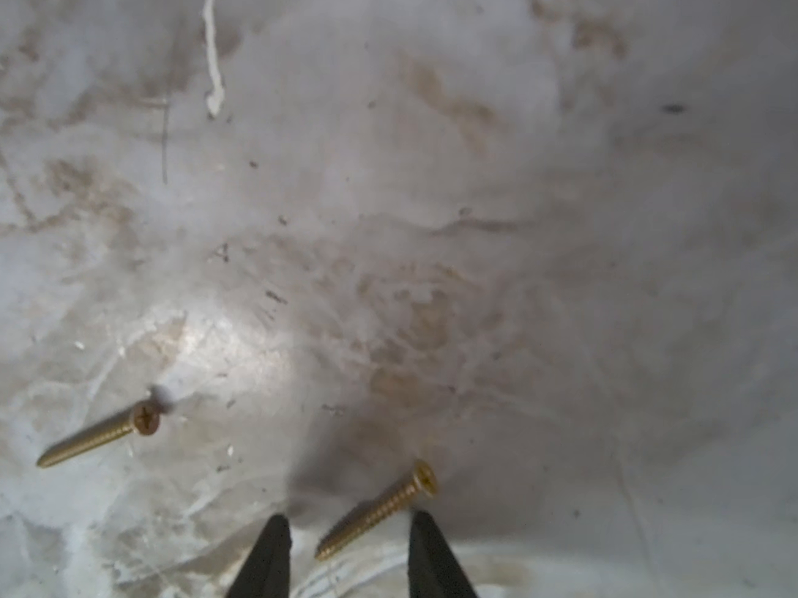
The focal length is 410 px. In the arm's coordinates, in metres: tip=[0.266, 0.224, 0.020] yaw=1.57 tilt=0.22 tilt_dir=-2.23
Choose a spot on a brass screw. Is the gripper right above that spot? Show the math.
Brass screw: pixel (377, 509)
Going straight down, the gripper lands at: (349, 518)
Offset right in the image ≈ 0.006 m
Offset up in the image ≈ 0.003 m
Image right, in the arm's axes = (cos(yaw), sin(yaw)) = (cos(1.57), sin(1.57)) = (0.001, 1.000)
Image up, in the arm's axes = (-sin(yaw), cos(yaw)) = (-1.000, 0.001)
Move = offset right × image right + offset up × image up = 0.006 × (0.001, 1.000) + 0.003 × (-1.000, 0.001) = (-0.003, 0.006) m
Goal = tip + move = (0.266, 0.224) + (-0.003, 0.006) = (0.263, 0.230) m
Distance to move = √((-0.003)² + 0.006²) = 0.007 m
Lined up (within 0.02 m)? 0.007 < 0.02, so yes
